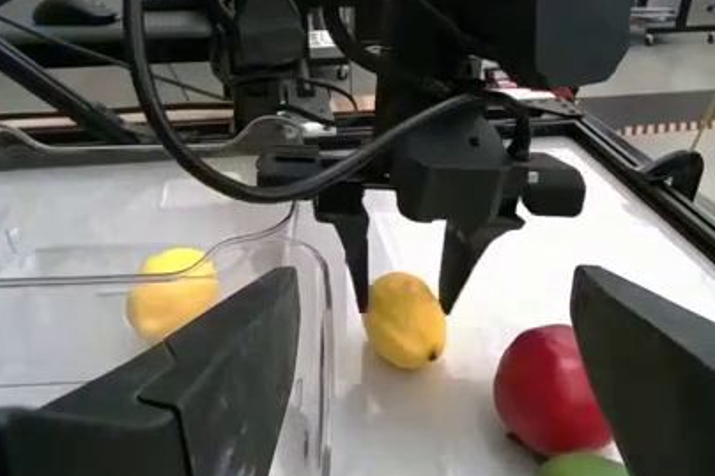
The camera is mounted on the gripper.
1. What is the remaining forward travel for the fingers to reach the lemon at pixel 406,317 in centimetres?
21.5
2. In this camera frame, is the lemon at pixel 406,317 above or below where the gripper is pointing, i.e. should it move up or down?
down
